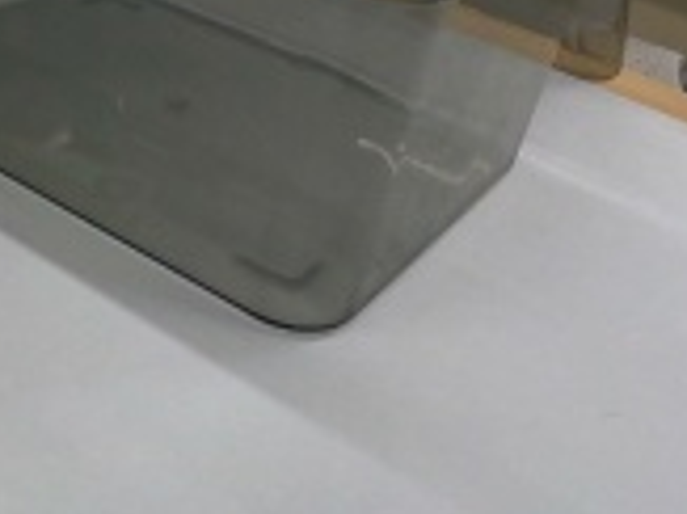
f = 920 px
### Which is closer: the box at pixel (166, 61), point (524, 208)?
The box at pixel (166, 61).

### checking depth order, point (533, 187) or point (52, 259) nearer the camera?
Point (52, 259).

### Along the viewing direction, how far away is point (250, 10)?
21.4 cm.

### Distance of point (132, 48) from the lens?
23.6 cm.

### How far does point (250, 10) sit from the box at pixel (166, 61)?
3.1 cm.

